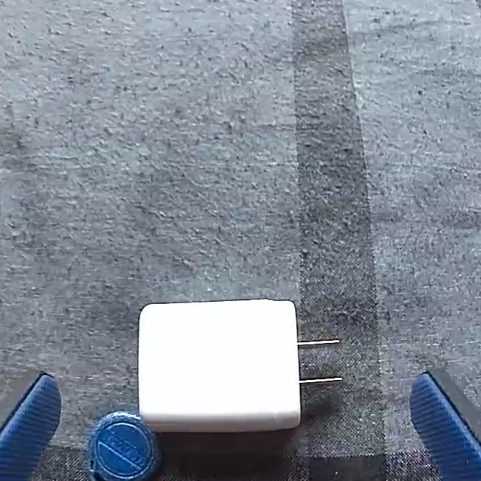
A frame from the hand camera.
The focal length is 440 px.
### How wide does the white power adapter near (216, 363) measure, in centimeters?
approx. 5.0 cm

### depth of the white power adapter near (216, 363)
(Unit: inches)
approx. 5.2 in

